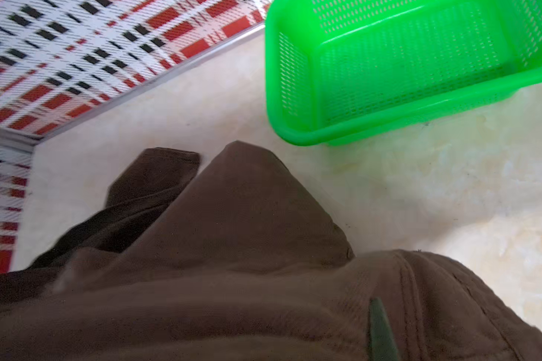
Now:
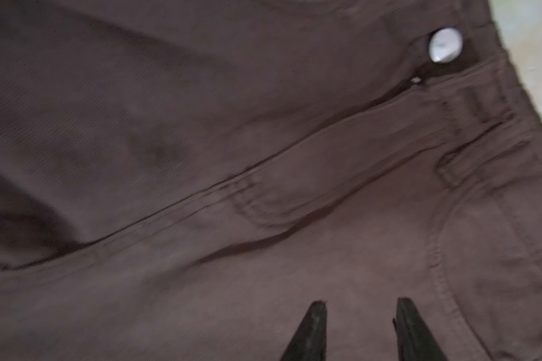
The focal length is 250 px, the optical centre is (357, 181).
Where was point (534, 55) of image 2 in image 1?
[494, 166]
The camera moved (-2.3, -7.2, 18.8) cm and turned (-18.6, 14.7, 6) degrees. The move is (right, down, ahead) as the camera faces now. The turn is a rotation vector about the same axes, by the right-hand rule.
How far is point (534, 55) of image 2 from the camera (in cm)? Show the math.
Same point in image 1: (494, 166)
Lens distortion: small, but non-square pixels can throw off triangulation
Depth ~ 15.6 cm
